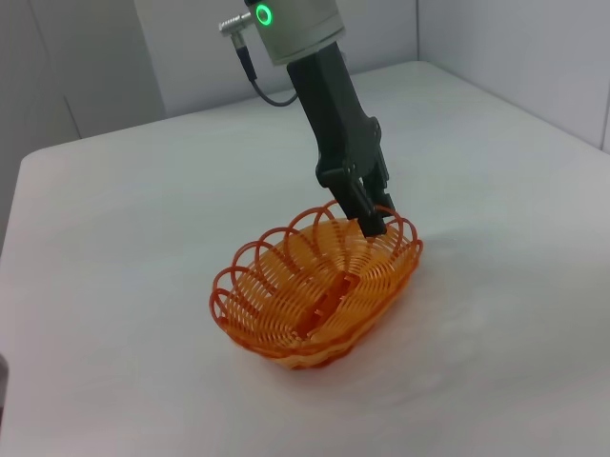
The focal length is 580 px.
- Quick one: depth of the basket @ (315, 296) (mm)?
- 435 mm
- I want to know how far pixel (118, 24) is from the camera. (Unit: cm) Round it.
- 105 cm
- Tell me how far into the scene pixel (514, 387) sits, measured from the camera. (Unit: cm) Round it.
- 35 cm
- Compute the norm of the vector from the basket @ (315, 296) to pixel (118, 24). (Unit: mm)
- 821 mm
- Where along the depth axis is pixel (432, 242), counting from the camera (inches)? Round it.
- 19 in
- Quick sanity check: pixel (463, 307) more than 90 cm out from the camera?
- nope
